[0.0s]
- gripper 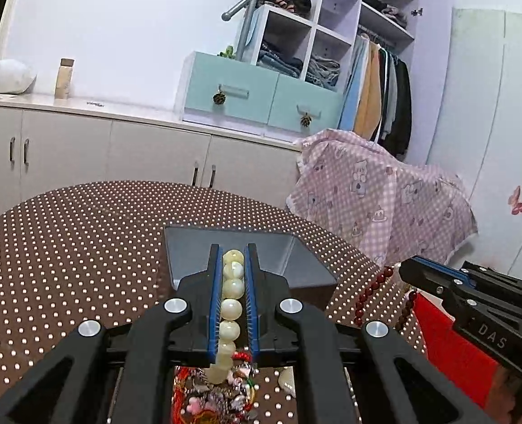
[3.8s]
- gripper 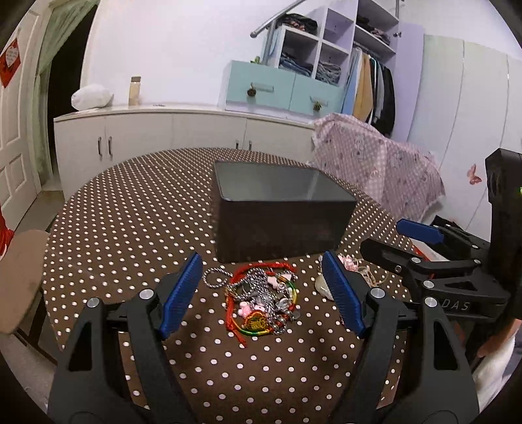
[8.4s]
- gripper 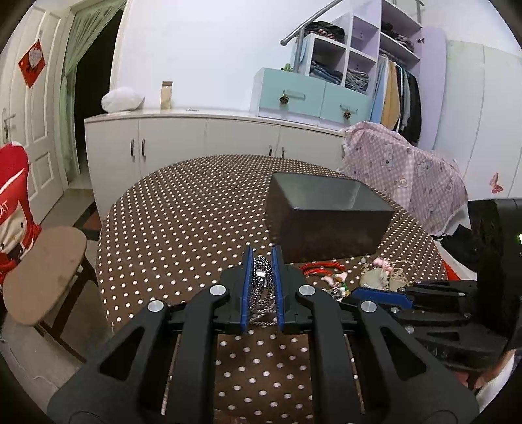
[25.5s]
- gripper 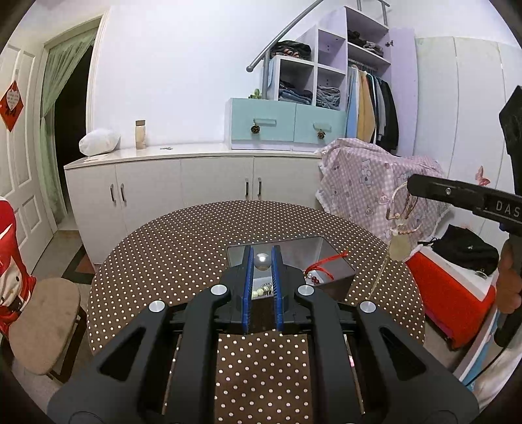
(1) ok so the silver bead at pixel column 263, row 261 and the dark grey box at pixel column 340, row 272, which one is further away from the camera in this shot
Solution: dark grey box
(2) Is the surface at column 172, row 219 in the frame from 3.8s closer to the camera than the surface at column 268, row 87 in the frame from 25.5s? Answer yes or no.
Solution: yes
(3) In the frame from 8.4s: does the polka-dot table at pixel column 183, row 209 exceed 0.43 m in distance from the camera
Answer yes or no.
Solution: no
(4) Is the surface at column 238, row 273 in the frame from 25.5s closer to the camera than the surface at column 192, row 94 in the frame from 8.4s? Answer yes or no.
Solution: yes
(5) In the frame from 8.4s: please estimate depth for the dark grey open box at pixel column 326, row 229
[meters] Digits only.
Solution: 0.19
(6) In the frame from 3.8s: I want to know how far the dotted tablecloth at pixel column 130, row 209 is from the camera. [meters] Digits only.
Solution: 0.22
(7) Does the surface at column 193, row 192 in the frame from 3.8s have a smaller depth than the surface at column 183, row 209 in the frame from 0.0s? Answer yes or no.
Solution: yes
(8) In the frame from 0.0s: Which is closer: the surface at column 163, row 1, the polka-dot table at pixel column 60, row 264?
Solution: polka-dot table at pixel column 60, row 264
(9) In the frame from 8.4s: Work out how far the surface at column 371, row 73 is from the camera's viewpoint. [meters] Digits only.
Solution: 1.01
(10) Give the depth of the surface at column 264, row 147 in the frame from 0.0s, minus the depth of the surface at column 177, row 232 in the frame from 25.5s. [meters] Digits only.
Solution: 0.72
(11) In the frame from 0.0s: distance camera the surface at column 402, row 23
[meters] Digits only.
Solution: 1.26
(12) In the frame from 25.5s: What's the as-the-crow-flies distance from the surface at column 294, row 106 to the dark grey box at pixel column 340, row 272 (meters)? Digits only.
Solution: 1.06
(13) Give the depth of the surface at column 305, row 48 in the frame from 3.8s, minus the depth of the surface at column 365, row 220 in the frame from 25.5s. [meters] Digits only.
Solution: 0.16
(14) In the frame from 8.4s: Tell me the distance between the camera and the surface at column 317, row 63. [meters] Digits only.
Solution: 1.05
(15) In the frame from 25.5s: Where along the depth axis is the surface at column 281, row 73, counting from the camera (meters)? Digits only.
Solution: 1.23
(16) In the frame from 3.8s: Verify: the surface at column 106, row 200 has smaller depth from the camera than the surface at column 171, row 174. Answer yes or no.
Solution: yes
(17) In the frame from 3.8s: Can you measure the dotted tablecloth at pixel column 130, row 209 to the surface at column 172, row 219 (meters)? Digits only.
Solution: 0.06
